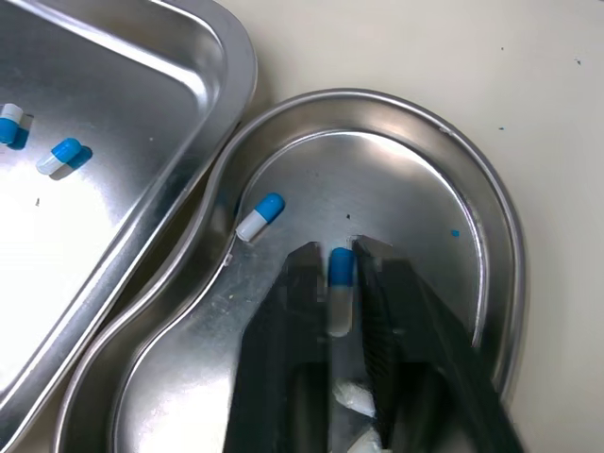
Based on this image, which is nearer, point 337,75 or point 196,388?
point 196,388

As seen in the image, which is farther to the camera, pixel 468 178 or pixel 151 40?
pixel 151 40

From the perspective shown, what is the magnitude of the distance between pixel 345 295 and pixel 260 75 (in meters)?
0.108

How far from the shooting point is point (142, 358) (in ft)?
0.414

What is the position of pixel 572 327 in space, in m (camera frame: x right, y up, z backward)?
(0.090, -0.034, -0.121)

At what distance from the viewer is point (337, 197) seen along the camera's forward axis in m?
0.143

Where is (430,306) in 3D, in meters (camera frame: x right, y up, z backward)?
(0.025, -0.015, -0.071)

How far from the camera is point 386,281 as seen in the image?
7.6cm

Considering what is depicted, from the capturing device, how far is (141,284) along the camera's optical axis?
12.2 centimetres

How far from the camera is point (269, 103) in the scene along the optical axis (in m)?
0.160

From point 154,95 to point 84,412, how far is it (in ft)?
0.434

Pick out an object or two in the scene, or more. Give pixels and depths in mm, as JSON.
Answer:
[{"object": "loose blue-white capsule", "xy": [261, 217], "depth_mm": 141}]

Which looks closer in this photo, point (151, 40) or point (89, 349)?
point (89, 349)

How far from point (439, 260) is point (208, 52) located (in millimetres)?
128

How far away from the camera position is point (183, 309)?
13.2cm

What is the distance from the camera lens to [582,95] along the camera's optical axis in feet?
0.488

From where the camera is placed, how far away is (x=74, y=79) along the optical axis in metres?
0.177

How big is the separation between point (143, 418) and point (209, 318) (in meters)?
0.039
